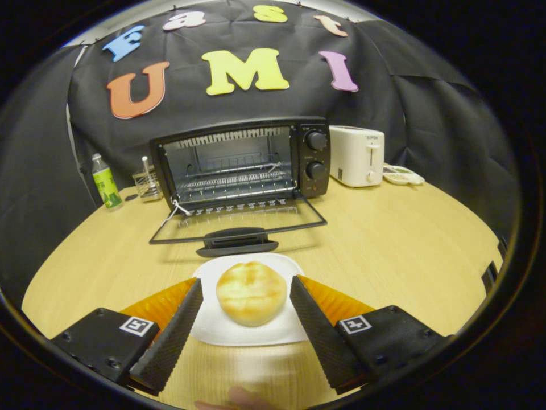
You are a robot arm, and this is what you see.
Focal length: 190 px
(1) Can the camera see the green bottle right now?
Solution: Yes
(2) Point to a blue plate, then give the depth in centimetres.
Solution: This image doesn't seem to have a blue plate in it.
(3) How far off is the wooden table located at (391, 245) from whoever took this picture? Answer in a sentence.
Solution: The camera depth at the wooden table located at (391, 245) is 23.9 centimeters.
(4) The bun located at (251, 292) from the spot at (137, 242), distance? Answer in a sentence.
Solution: distance from the bun located at (251, 292) to the spot at (137, 242) is roughly 27.0 centimeters
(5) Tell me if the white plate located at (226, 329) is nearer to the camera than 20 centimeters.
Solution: Yes
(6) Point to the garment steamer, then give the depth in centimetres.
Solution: I don't see a garment steamer.
